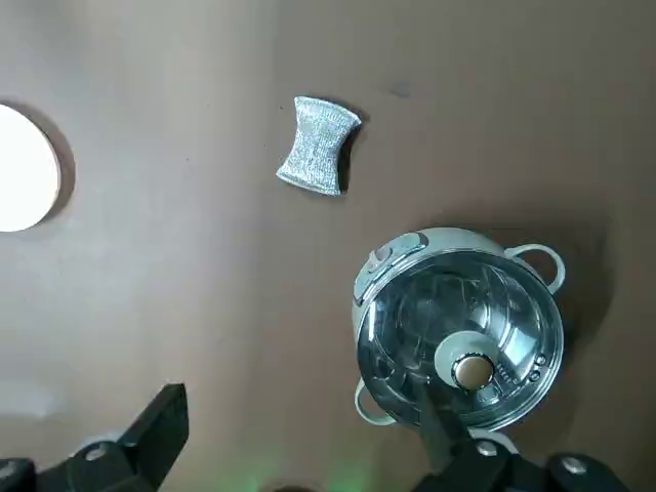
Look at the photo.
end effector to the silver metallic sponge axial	0.403 meters
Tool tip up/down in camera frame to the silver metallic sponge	Up
